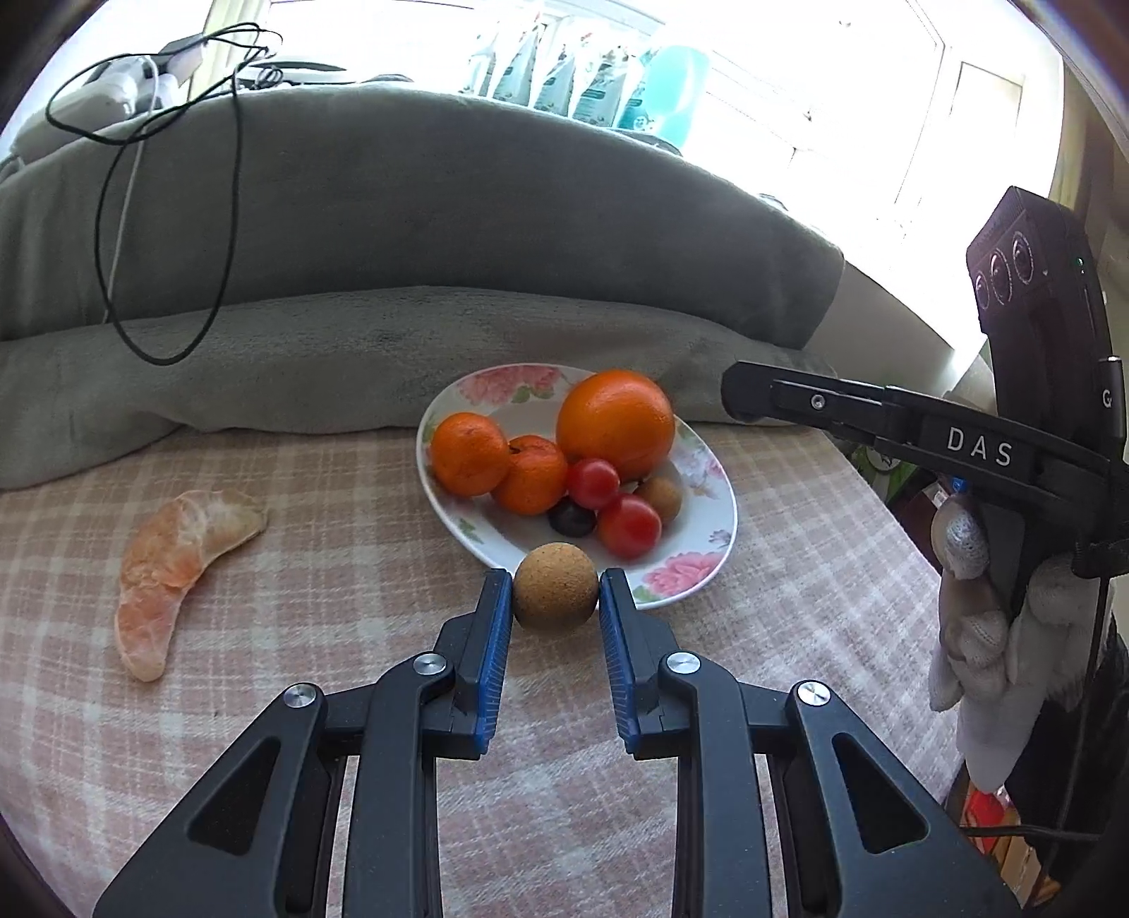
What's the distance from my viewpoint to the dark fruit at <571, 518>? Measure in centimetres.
Close to 21.4 centimetres.
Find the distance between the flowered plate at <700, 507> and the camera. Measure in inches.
9.5 inches.
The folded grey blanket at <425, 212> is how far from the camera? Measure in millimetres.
It's about 213 millimetres away.
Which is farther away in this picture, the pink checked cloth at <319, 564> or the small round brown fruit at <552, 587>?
The pink checked cloth sits farther back.
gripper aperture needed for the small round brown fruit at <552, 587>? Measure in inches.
Around 0.9 inches, I'd say.
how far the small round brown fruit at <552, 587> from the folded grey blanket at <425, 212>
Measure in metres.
Approximately 0.220 metres.
